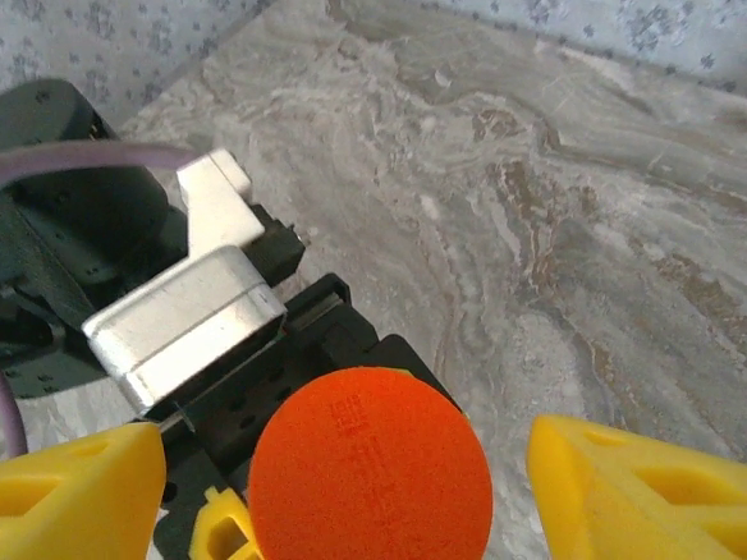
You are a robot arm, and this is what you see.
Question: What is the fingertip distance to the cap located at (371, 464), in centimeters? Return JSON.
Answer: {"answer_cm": 1.1}

